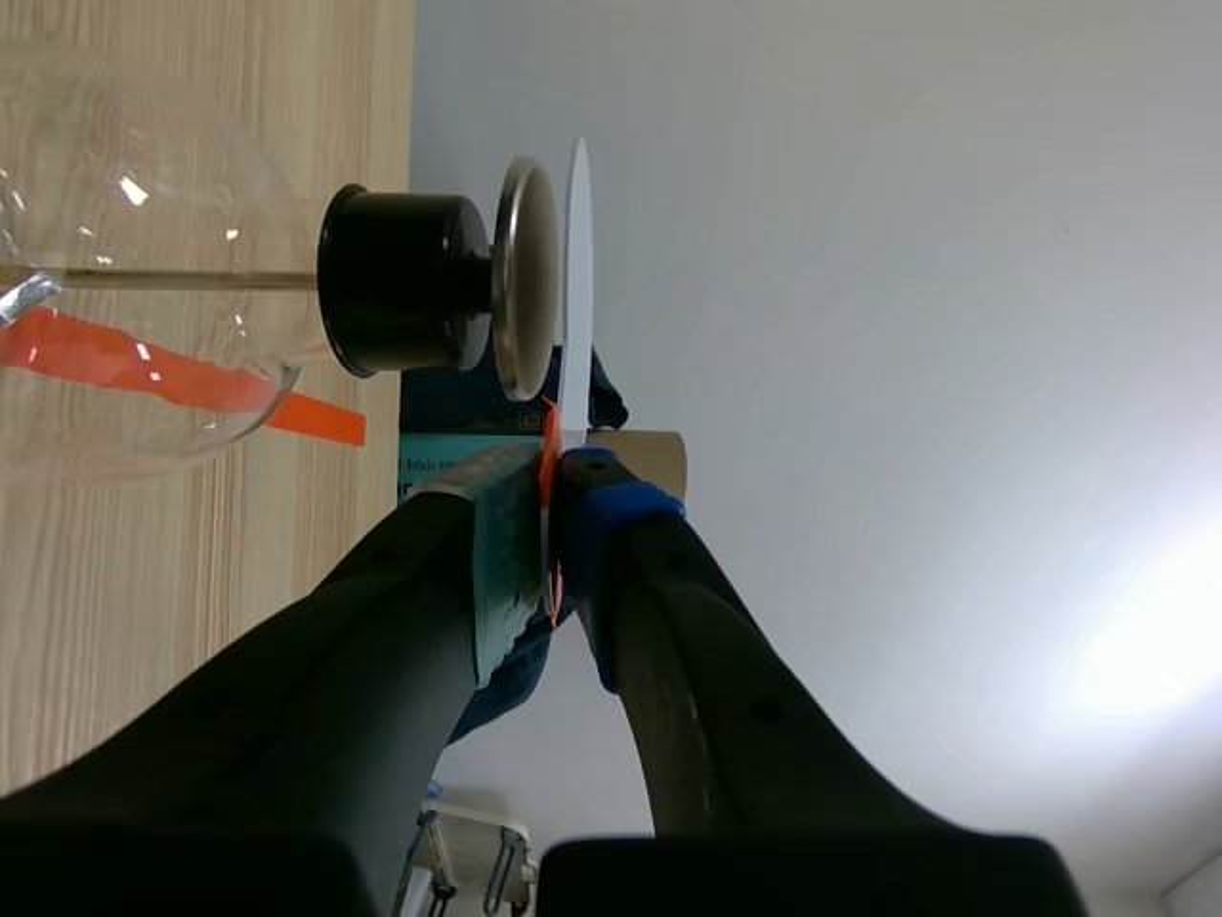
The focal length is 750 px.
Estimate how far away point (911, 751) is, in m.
1.727
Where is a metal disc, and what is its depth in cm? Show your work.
Pixel: (524, 243)
Edges: (521, 400), (529, 159)
Size in the image = √((529 − 521)² + (400 − 159)²) = 241 px
True size ≈ 4.6 cm
Distance = focal length × true size / size in the image = 750 × 4.6 / 241 = 14.3 cm
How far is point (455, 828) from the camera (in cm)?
199.6
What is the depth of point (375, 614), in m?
0.078
